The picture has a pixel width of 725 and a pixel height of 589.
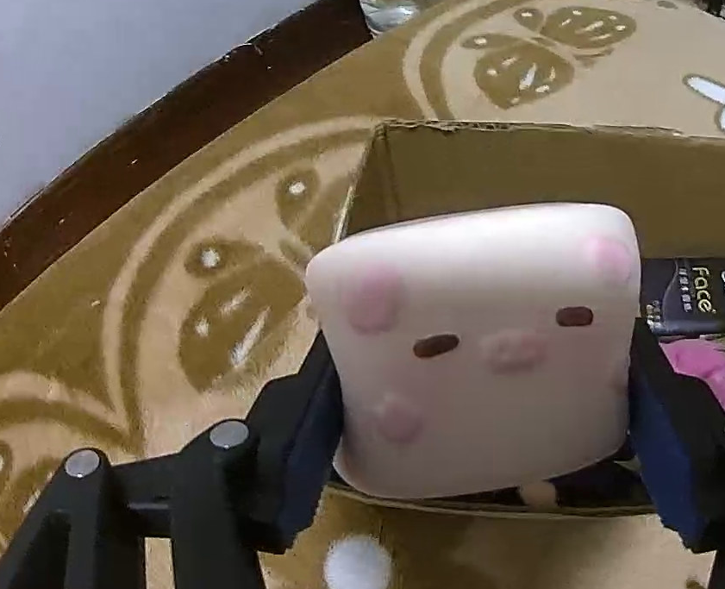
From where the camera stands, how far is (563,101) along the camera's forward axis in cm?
35.5

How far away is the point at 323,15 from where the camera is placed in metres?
1.209

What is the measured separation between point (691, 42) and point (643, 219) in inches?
11.71

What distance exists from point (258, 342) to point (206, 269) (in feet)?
0.222

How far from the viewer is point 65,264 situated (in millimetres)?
361

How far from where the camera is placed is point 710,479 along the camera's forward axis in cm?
6.5

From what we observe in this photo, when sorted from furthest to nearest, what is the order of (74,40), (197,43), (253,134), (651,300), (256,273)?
(197,43) → (74,40) → (253,134) → (256,273) → (651,300)

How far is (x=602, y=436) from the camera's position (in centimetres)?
9.9

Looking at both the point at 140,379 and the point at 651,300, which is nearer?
the point at 651,300

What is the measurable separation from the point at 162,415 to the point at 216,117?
1.034 meters

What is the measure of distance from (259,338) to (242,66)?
103.3 cm

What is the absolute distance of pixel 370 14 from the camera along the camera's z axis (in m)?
1.135

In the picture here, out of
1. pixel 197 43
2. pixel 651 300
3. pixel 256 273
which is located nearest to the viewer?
pixel 651 300

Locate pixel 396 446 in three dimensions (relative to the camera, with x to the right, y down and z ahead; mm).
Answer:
(6, 31, 105)

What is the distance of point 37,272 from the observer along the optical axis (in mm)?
1037

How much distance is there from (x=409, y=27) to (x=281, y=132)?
179 millimetres

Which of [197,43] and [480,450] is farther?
[197,43]

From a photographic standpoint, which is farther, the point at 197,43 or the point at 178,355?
the point at 197,43

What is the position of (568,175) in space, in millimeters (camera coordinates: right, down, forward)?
(89, -51, 215)

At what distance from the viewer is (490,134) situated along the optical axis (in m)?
0.203

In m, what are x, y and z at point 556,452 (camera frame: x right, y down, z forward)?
(0.038, 0.034, 0.101)

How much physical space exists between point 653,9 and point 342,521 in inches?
20.92

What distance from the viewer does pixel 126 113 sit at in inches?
40.77
